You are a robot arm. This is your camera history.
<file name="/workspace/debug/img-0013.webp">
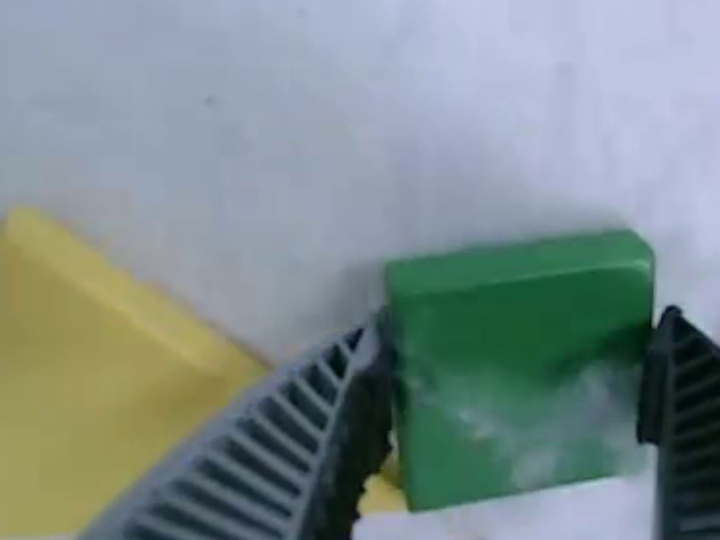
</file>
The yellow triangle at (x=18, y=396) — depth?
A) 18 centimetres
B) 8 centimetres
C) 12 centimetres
C
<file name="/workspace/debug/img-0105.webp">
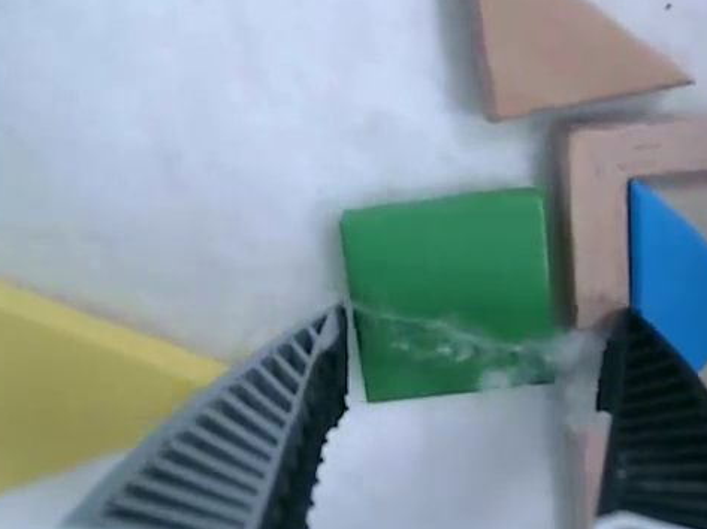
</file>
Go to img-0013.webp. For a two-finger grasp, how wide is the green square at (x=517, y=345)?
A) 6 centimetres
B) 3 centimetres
B
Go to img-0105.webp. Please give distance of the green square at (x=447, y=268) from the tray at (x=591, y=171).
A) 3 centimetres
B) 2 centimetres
A
